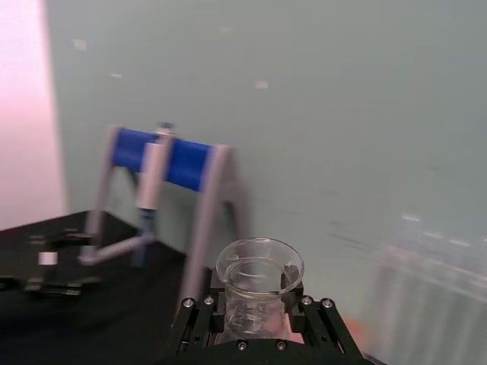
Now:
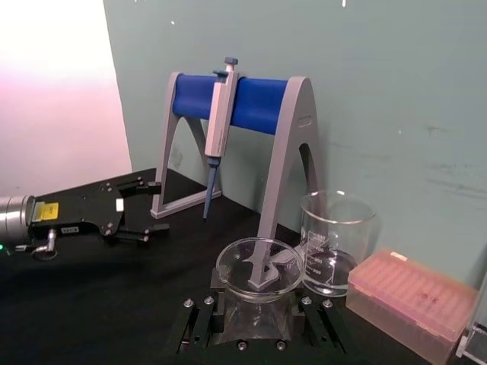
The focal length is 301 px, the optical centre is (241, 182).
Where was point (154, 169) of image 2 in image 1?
[89, 213]
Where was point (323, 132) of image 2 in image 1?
[248, 189]
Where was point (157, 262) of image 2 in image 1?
[86, 313]
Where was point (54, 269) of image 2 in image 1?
out of view
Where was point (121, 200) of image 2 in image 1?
[52, 253]
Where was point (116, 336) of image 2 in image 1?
out of view
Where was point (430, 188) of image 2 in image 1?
[331, 241]
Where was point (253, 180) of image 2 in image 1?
[187, 227]
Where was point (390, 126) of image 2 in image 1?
[300, 188]
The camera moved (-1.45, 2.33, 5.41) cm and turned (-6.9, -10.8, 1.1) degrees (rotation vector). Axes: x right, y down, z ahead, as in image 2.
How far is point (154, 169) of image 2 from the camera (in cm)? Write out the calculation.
In image 1: (89, 213)
Lens distortion: small
Corrected for the turn = (89, 213) rotated by (6.9, 10.8, -1.1) degrees = (156, 178)
Parallax in y = 178 - 169 = 9 px, too small to triangulate
Depth by eye ≈ 85.1 cm
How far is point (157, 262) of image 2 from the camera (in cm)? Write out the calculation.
In image 1: (86, 313)
Lens distortion: small
Corrected for the turn = (86, 313) rotated by (6.9, 10.8, -1.1) degrees = (159, 266)
Parallax in y = 266 - 262 = 4 px, too small to triangulate
Depth by eye ≈ 46.1 cm
